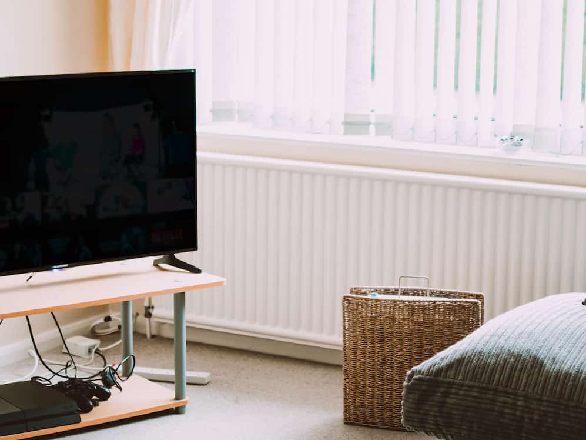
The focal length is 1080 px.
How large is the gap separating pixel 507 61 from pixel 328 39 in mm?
673

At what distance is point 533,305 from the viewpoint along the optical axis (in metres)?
2.98

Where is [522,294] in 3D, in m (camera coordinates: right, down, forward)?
(0.78, 0.25, 3.62)

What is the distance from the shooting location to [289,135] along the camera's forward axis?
4055 mm

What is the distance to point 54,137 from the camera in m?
3.27

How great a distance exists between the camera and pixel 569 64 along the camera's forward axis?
3564 mm

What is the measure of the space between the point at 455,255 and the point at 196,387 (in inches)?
39.6

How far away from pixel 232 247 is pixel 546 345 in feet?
5.74

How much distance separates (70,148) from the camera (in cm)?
330

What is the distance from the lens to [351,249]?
12.7ft

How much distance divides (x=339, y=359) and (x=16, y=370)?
1.17 m

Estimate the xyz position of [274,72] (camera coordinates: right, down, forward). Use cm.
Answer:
(-7, -55, 403)

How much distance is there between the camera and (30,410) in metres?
3.24

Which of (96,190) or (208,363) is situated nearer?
(96,190)

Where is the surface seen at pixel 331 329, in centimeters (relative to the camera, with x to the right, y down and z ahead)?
(14, 40, 397)

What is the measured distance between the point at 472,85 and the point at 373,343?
100 cm

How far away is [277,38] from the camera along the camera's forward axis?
13.1 ft

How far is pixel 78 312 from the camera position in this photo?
4.30 m

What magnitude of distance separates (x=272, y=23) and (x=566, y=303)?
1644mm
